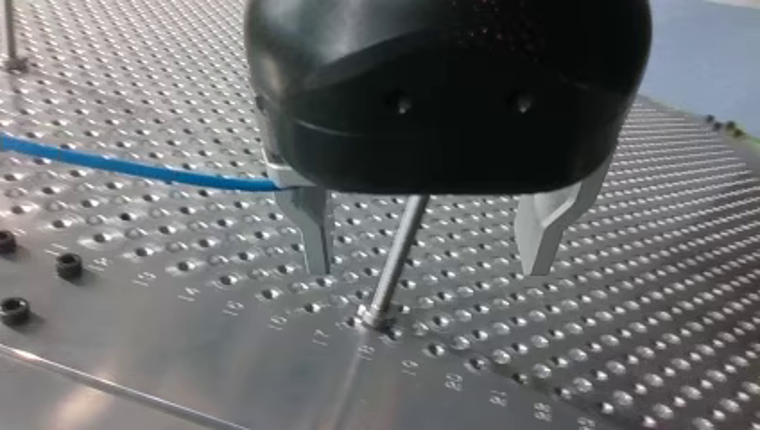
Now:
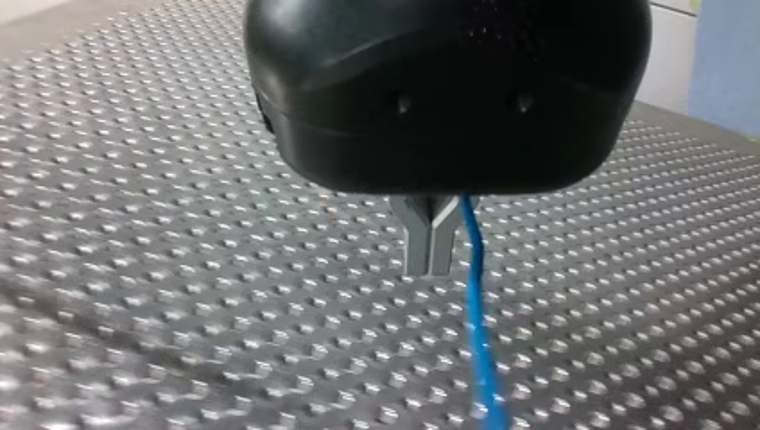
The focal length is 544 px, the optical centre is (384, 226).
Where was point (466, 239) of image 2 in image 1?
hidden
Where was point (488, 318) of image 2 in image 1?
hidden
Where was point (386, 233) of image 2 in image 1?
hidden
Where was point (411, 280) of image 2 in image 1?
hidden
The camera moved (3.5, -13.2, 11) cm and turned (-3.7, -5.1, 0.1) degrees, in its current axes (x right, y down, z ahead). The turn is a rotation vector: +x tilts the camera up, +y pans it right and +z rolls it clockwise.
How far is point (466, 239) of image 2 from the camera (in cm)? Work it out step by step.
In image 1: hidden, so can't triangulate
Depth ≈ 35.9 cm
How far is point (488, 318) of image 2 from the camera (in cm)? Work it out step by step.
In image 1: hidden, so can't triangulate
Depth ≈ 30.8 cm
